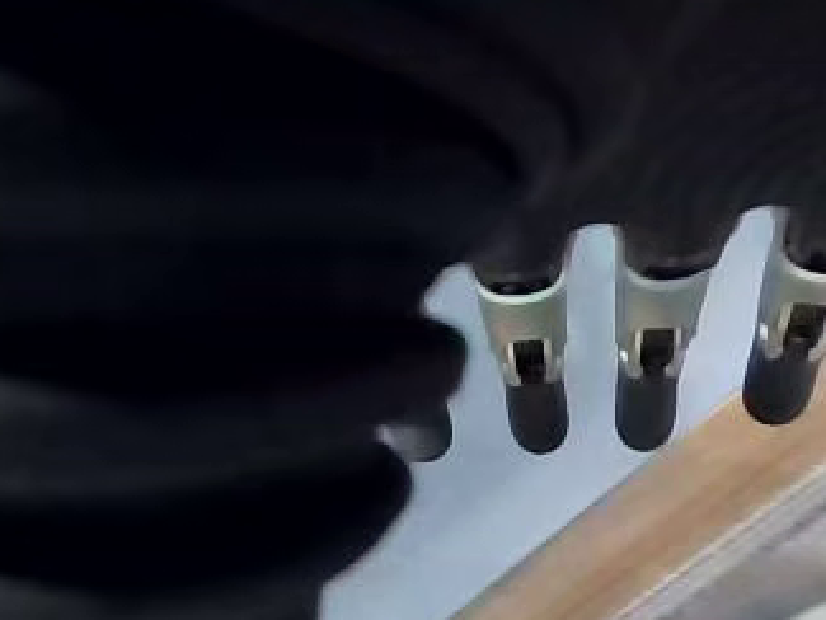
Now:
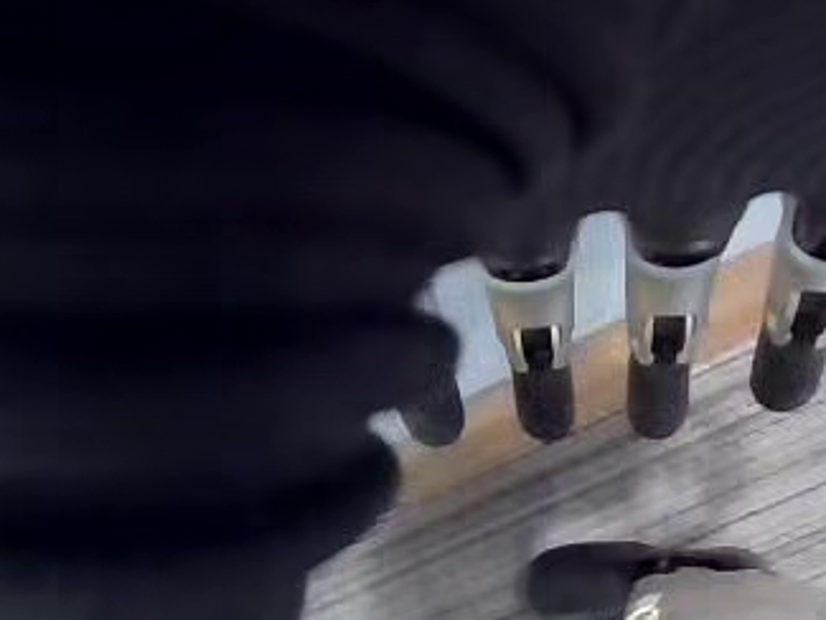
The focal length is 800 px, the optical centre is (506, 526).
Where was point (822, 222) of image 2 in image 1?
on the gripper
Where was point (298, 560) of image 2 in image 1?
on the gripper
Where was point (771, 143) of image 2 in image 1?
on the gripper
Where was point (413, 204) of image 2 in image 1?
on the gripper
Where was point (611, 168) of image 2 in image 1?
on the gripper
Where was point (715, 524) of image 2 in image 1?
out of view
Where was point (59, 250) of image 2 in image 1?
on the gripper
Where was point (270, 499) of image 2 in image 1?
on the gripper
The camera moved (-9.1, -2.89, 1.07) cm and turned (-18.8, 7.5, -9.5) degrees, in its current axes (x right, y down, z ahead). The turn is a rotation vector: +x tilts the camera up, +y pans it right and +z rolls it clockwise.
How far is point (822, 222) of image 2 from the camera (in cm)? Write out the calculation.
Same point in image 1: it moves with the camera, so can't triangulate
Estimated depth: about 12.5 cm
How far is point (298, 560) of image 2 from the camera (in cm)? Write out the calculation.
Same point in image 1: it moves with the camera, so can't triangulate
Estimated depth: about 7.2 cm
